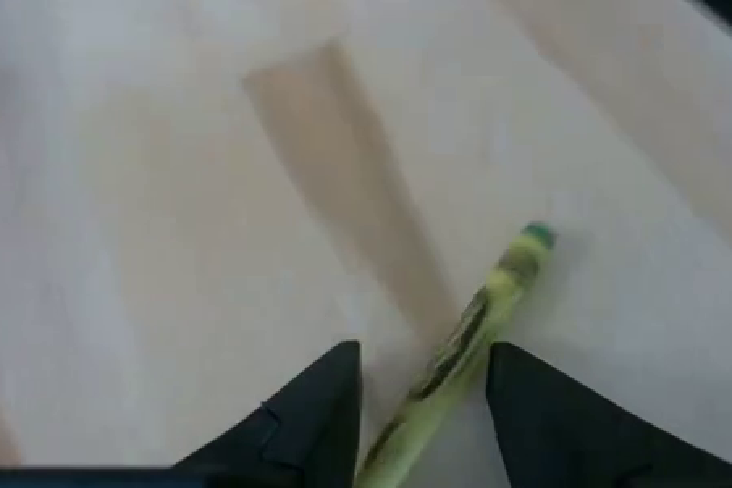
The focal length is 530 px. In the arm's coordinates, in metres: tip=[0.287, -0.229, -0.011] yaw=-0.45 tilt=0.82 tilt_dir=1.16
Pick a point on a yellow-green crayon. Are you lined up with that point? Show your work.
Yellow-green crayon: at (451, 359)
Where the gripper would land if it went straight down: (435, 370)
Gap right in the image: about 0.003 m
Gap up in the image: about -0.001 m
Image right, in the arm's axes = (cos(yaw), sin(yaw)) = (cos(-0.45), sin(-0.45)) = (0.900, -0.435)
Image up, in the arm's axes = (-sin(yaw), cos(yaw)) = (0.435, 0.900)
Move = gap right * image right + gap up * image up = 0.003 * (0.900, -0.435) + (-0.001) * (0.435, 0.900) = (0.002, -0.002) m
Target = tip + move = (0.287, -0.229) + (0.002, -0.002) = (0.289, -0.231) m
Distance to move = sqrt(0.002^2 + (-0.002)^2) = 0.003 m
Lined up (within 0.02 m)? 0.003 < 0.02, so yes
